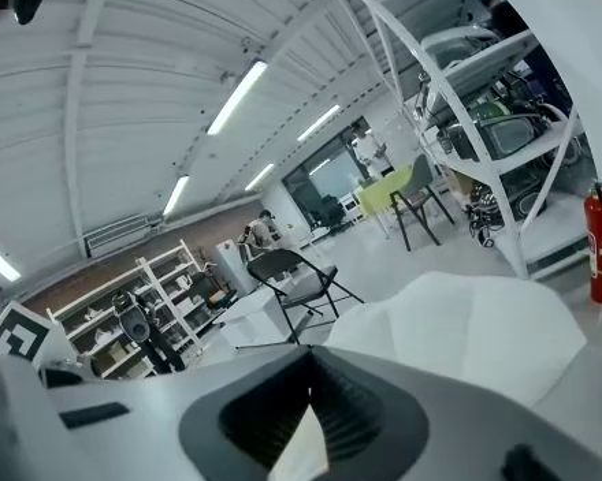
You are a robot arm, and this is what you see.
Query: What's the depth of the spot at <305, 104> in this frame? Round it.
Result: About 161 in from the camera.
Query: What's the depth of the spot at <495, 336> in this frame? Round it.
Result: About 11 in from the camera.
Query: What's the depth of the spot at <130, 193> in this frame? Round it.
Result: About 127 in from the camera.
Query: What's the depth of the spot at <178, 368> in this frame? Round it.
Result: About 102 in from the camera.
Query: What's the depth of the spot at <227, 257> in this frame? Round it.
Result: About 192 in from the camera.
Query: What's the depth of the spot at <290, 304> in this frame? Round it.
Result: About 57 in from the camera.
